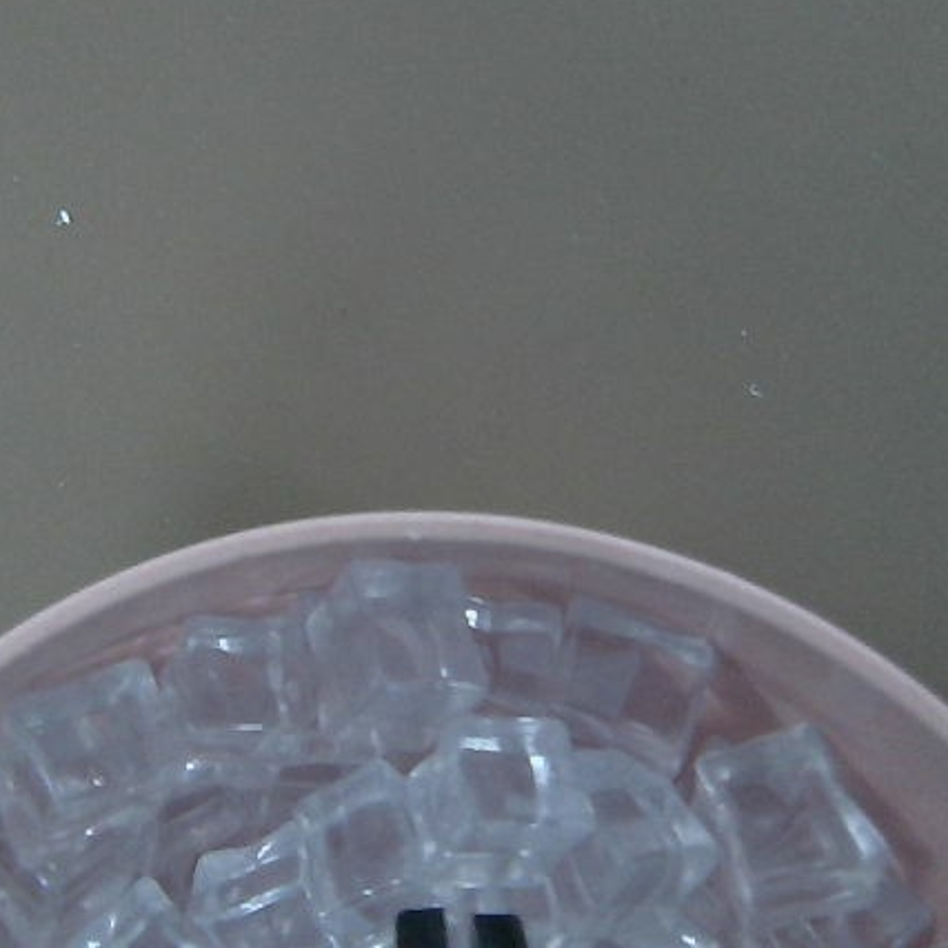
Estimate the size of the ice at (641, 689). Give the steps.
True size ≈ 2.2 cm
Opposite edges: (562, 659), (698, 712)
Size in pixels = √((698 - 562)² + (712 - 659)²) = 146 px
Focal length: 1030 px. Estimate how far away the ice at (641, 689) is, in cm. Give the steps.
Distance = focal length × true size / size in pixels = 1030 × 2.2 / 146 = 15.5 cm
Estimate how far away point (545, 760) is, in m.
0.145
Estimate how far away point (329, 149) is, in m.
0.233
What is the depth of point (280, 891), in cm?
14.2
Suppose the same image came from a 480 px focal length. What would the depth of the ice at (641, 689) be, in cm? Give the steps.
Distance = focal length × true size / size in pixels = 480 × 2.2 / 146 = 7.2 cm
